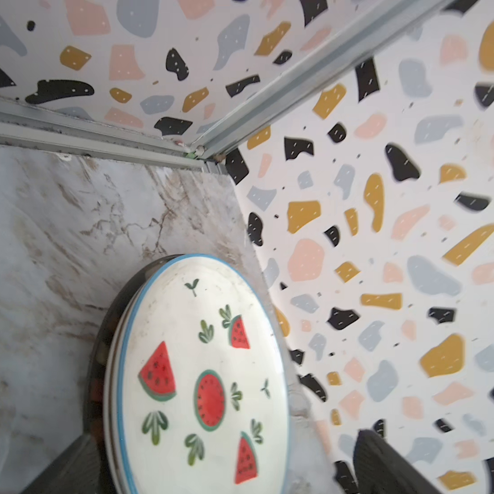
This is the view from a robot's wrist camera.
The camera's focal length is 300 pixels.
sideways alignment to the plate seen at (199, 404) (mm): left 17
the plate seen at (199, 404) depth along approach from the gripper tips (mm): 100
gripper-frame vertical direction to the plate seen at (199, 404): down
